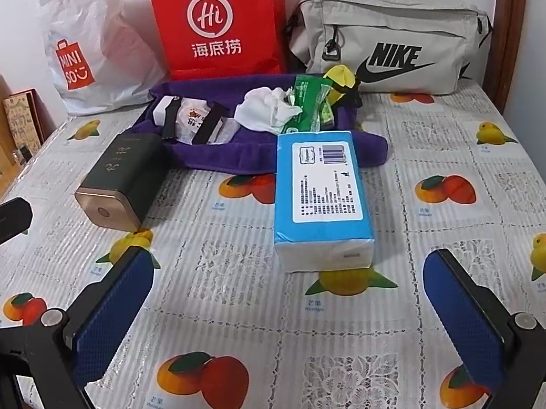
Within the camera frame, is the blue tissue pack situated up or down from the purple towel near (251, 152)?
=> down
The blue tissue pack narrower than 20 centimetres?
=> yes
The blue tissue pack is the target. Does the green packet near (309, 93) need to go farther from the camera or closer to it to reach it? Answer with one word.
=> closer
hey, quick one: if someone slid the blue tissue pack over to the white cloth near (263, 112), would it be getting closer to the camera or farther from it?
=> farther
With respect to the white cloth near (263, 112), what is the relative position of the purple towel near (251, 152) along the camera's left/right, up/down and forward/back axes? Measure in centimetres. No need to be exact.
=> 1 centimetre left, then 6 centimetres down, then 7 centimetres back
